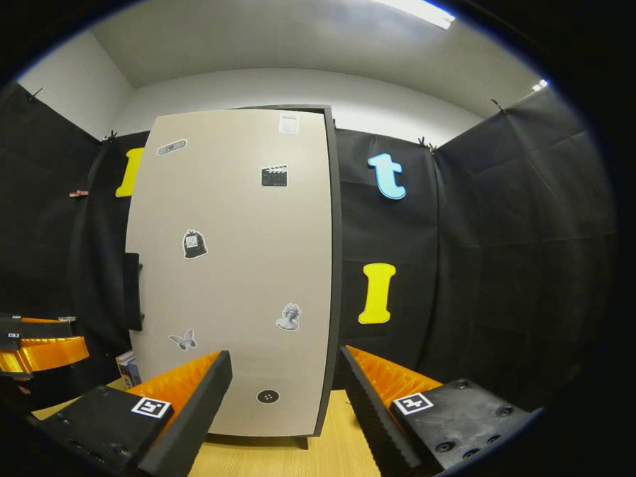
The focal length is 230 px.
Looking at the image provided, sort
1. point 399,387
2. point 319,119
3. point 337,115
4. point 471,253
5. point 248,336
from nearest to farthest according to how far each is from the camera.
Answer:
1. point 399,387
2. point 248,336
3. point 319,119
4. point 471,253
5. point 337,115

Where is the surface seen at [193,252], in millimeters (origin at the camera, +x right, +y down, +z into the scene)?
(-174, 21, 284)

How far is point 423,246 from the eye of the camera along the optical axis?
974 mm

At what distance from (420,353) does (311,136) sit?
1066 millimetres

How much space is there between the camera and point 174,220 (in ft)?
0.932

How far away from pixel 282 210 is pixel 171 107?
56.59 inches

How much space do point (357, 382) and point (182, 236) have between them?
301 mm

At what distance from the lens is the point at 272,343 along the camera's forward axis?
0.289 meters

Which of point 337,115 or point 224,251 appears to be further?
point 337,115

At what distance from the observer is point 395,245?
3.120 ft

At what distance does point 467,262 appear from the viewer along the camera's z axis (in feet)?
2.700

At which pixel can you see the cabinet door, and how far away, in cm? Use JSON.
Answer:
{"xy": [232, 272], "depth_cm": 29.3}

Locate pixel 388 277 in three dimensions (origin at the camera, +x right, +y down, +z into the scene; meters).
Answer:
(0.300, 0.178, 0.909)

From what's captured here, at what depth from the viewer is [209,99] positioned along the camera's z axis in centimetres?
109.0

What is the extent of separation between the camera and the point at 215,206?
11.86 inches

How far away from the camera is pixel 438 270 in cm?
96.3

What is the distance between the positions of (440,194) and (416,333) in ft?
2.547
